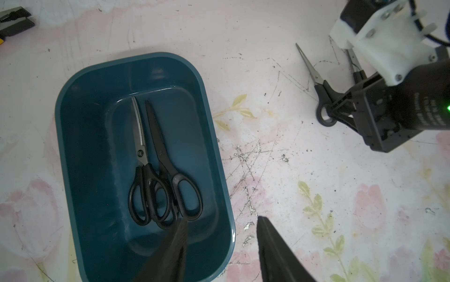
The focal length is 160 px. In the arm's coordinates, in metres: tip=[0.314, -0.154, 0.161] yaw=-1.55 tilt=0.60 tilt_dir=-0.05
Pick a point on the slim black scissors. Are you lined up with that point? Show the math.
Slim black scissors: at (149, 181)
Where the gripper would land, going straight down: (218, 187)
Error right in the image ≈ -0.099 m
Error up in the image ≈ 0.010 m
Image right, in the arm's axes = (cos(yaw), sin(yaw)) = (cos(-1.55), sin(-1.55)) = (0.021, -1.000)
Image up, in the arm's axes = (-sin(yaw), cos(yaw)) = (1.000, 0.021)
Move = error right × image right + error up × image up = -0.099 × (0.021, -1.000) + 0.010 × (1.000, 0.021) = (0.008, 0.099) m
Target = tip + move = (0.314, -0.154) + (0.008, 0.099) = (0.322, -0.055) m
Length of the move = √(0.008² + 0.099²) = 0.099 m
Lined up (within 0.02 m)? 0.099 ≥ 0.02, so no
